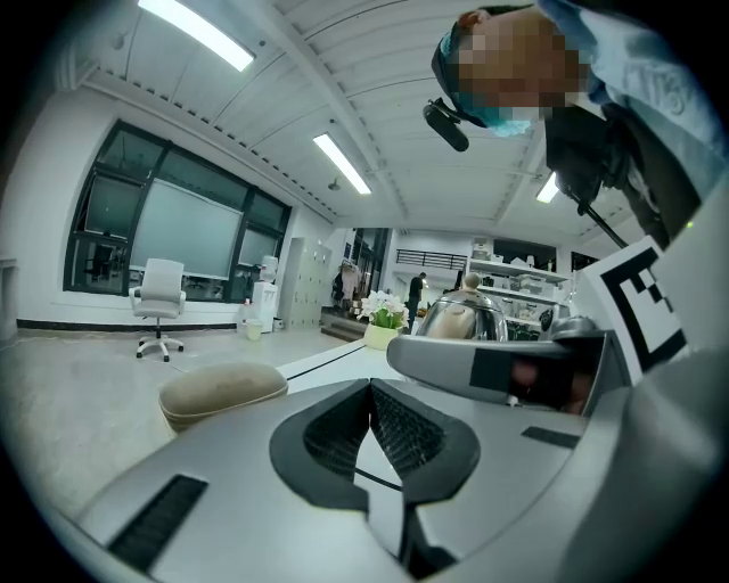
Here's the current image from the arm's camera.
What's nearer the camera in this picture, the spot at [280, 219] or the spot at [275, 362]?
spot at [275, 362]

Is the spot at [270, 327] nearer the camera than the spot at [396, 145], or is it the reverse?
spot at [396, 145]

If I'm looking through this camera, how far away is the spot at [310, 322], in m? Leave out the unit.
3.6

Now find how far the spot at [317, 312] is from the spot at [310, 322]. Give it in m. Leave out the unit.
0.3

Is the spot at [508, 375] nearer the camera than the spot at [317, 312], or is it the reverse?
spot at [508, 375]

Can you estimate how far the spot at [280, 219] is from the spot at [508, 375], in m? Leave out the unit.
4.2

